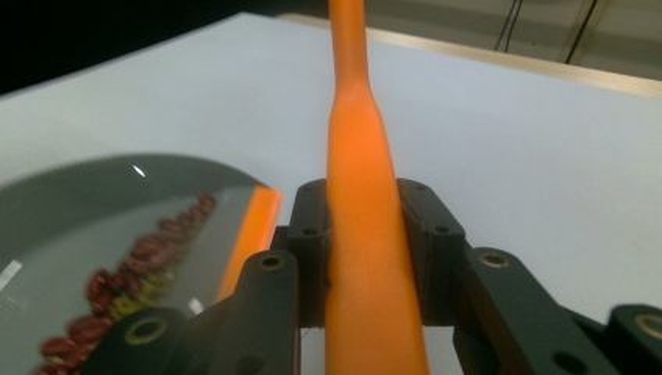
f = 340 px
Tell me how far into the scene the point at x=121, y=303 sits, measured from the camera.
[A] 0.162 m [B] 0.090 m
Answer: [A]
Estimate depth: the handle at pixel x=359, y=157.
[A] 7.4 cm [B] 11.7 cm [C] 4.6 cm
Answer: [B]
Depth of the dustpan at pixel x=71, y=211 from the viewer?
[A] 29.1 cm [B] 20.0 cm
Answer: [B]
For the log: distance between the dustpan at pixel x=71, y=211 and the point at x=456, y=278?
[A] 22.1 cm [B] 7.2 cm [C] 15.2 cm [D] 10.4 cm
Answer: [A]
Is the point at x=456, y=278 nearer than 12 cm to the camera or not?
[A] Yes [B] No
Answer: [A]
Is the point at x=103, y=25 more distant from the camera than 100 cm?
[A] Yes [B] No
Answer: [B]
